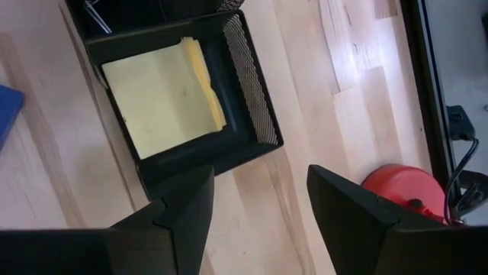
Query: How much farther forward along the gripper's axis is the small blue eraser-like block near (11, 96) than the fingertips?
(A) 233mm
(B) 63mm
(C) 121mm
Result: (B)
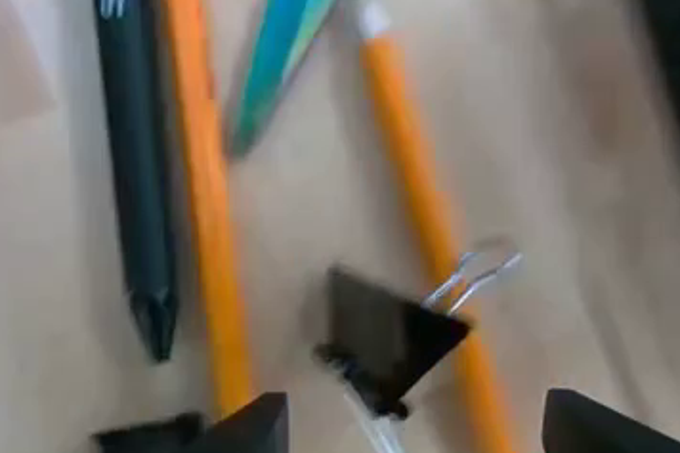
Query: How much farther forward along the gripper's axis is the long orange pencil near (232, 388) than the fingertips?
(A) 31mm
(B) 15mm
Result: (B)
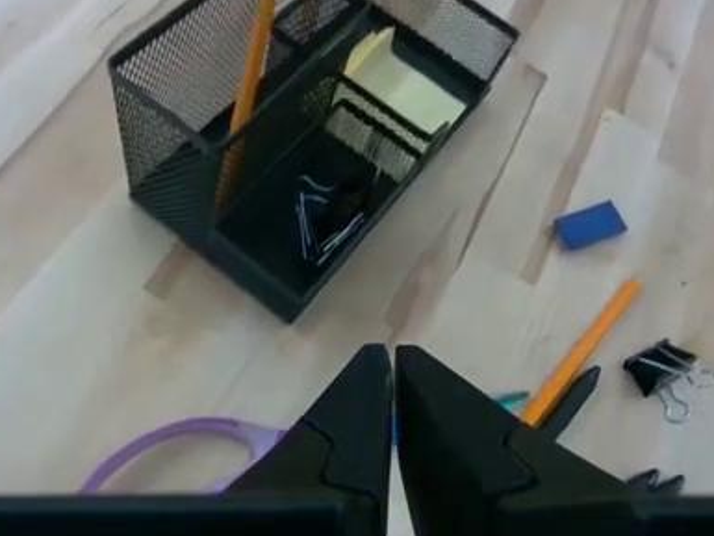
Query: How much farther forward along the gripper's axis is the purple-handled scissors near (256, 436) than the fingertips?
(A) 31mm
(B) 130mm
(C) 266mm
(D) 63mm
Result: (B)
